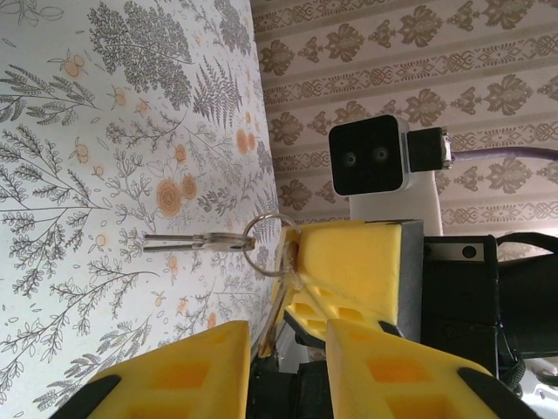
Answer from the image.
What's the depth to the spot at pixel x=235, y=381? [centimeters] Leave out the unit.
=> 7.2
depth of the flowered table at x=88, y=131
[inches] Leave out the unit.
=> 10.2
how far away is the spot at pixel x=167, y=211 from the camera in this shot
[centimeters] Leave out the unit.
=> 34.6
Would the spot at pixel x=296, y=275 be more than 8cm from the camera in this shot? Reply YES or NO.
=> YES.
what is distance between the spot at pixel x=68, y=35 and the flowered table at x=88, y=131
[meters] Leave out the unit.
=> 0.070
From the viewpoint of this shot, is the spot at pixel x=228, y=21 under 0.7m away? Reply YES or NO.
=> YES.
